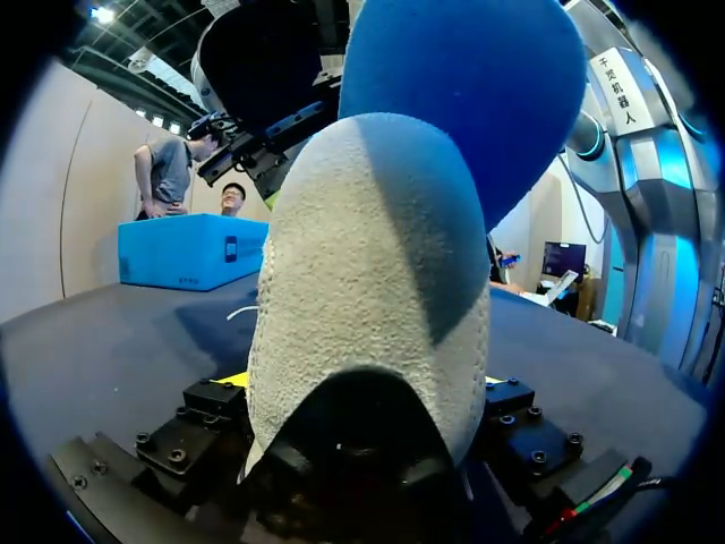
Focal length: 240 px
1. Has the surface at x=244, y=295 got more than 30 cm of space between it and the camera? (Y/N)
Y
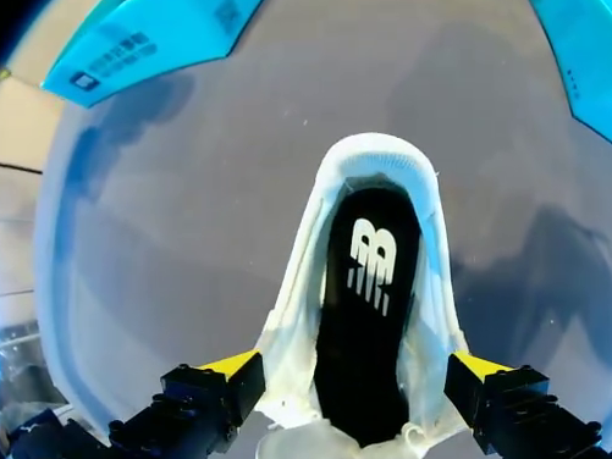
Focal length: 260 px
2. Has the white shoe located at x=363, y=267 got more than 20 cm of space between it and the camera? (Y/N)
N
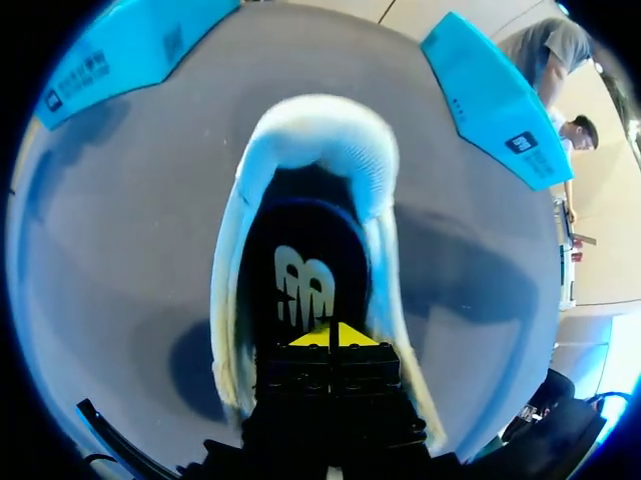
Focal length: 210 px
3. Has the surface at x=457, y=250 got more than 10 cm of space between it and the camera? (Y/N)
Y
